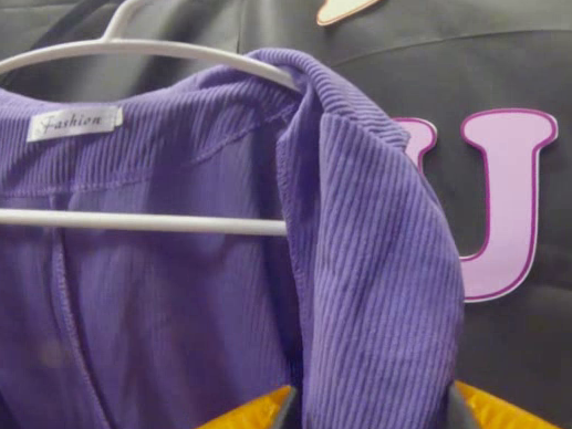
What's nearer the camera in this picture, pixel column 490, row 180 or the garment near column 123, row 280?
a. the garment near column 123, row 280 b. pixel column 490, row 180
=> a
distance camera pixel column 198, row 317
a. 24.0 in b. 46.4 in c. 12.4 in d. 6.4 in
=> d
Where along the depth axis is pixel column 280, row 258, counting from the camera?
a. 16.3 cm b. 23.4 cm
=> a
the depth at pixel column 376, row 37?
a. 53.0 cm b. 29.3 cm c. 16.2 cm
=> a
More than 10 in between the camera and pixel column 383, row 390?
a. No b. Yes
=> a
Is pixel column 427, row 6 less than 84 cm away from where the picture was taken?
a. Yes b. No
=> a
